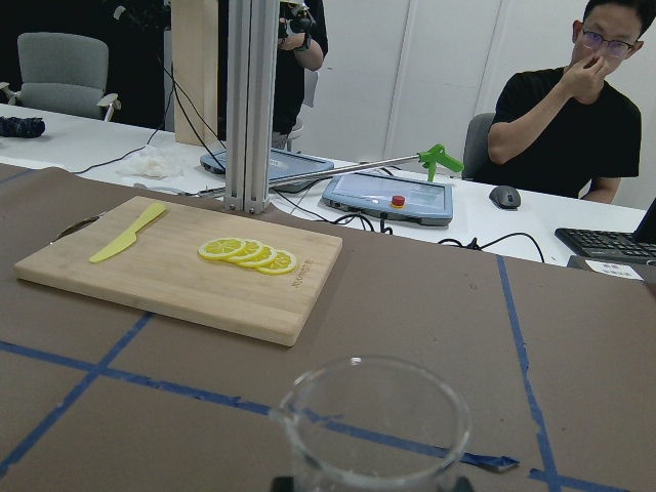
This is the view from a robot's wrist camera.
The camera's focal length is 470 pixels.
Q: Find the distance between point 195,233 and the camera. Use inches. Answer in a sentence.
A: In camera coordinates, point 195,233 has a depth of 25.3 in.
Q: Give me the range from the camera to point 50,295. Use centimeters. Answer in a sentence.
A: From the lens, point 50,295 is about 51.4 cm away.
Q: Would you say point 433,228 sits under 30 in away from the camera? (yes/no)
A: No
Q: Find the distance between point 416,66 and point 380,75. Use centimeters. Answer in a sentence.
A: The estimated distance from point 380,75 to point 416,66 is 18.6 cm.
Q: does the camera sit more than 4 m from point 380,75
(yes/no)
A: No
